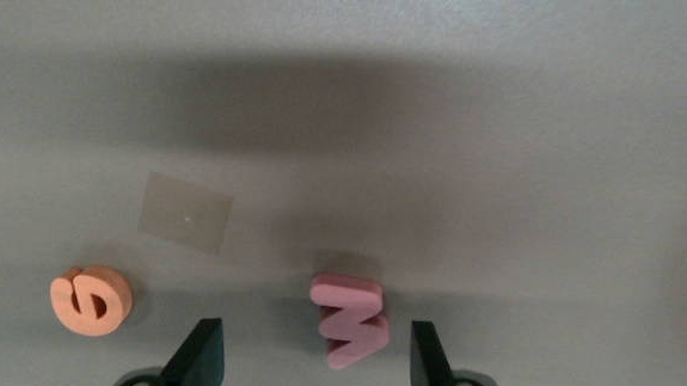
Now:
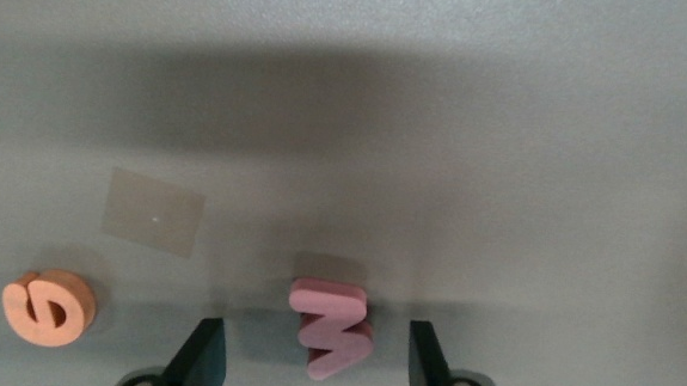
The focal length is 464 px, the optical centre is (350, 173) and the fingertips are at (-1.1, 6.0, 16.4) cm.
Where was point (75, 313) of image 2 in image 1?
[115, 306]
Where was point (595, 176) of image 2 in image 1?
[597, 177]
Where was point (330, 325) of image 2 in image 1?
[348, 318]
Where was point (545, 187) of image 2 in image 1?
[549, 188]
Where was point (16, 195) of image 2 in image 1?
[61, 197]
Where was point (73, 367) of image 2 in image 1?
[111, 355]
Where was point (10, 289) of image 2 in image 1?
[57, 283]
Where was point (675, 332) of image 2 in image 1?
[678, 327]
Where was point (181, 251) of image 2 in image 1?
[210, 249]
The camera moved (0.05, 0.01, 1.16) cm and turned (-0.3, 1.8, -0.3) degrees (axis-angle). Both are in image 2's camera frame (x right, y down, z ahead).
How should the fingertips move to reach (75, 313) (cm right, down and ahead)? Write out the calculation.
Same point in image 1: (115, 306)
Lens distortion: small
With the camera's turn undone = (115, 306) rotated by (0.3, -1.8, 0.3) degrees = (96, 304)
Shift in x = 96 - 75 = 21 px
Pixels from centre = 96 - 350 = -254 px
Depth = (focal length × move right - pixels from centre × move ahead) / shift = (464 × 0.05 - (-254) × 1.16) / 21 = (23.2 - (-294.64)) / 21 = 317.84 / 21 = 15.1 cm
Right of the camera ≈ -9.1 cm
Down from the camera ≈ 4.6 cm
Offset = (right, down, depth) - fingertips = (-9.1, 4.6, 15.1) - (-1.1, 6.0, 16.4) = (-8.0, -1.4, -1.3) cm
Between the fingers? no
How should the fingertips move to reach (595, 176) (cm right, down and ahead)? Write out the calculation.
Same point in image 1: (597, 177)
Lens distortion: small
With the camera's turn undone = (597, 177) rotated by (0.3, -1.8, 0.3) degrees = (579, 176)
Shift in x = 579 - 595 = -16 px
Pixels from centre = 579 - 350 = 229 px
Depth = (focal length × move right - pixels from centre × move ahead) / shift = (464 × 0.05 - 229 × 1.16) / (-16) = (23.2 - 265.64) / (-16) = -242.44 / (-16) = 15.2 cm
Right of the camera = (x - centre x) × depth / focal length = (595 - 350) × 15.2 / 464 = 8.0 cm
Down from the camera = (y - centre y) × depth / focal length = (176 - 173) × 15.2 / 464 = 0.1 cm
Offset = (right, down, depth) - fingertips = (8.0, 0.1, 15.2) - (-1.1, 6.0, 16.4) = (9.1, -5.9, -1.2) cm
Between the fingers? no
